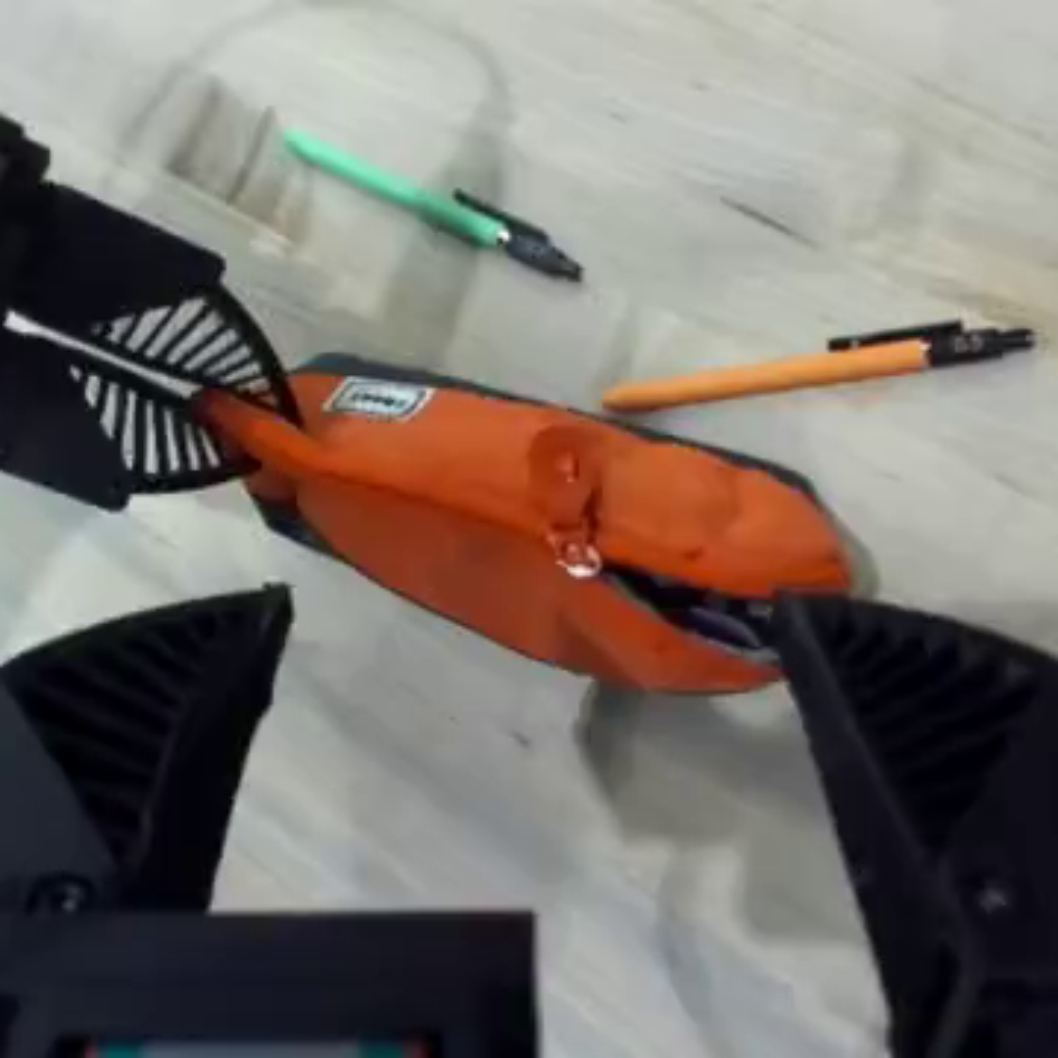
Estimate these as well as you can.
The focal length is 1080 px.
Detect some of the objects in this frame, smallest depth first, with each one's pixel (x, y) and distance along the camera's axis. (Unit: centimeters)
1. orange pen: [936, 345], 36.0 cm
2. green pen: [462, 216], 42.1 cm

